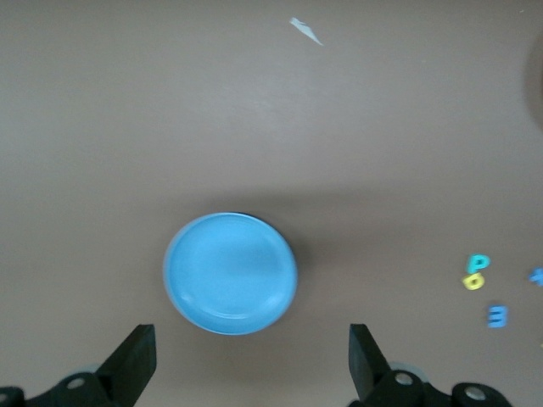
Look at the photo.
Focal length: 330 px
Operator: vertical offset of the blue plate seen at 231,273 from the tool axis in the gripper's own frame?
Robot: Down 72 mm
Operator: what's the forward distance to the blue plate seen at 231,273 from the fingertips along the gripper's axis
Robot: 345 mm
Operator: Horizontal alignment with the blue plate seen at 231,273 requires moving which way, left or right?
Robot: Left
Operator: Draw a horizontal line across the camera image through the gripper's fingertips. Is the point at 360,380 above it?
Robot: No
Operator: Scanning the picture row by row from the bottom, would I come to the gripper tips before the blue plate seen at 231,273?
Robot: Yes
